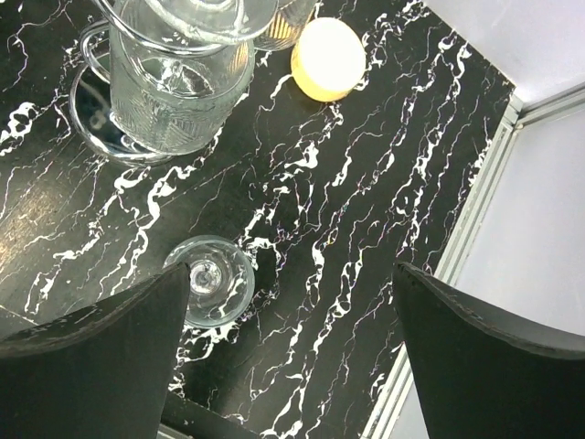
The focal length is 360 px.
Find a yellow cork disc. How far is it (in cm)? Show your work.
Position in the image: (327, 59)
Edges: (300, 86), (354, 32)
Size in the image = √((354 − 300)² + (86 − 32)²) = 76 px
True size ≈ 11.0 cm
Distance from the camera = focal length × true size / size in the image = 360 × 11.0 / 76 = 52.1 cm
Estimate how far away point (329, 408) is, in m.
0.478
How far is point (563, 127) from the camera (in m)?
0.588
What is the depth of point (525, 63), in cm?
60.8
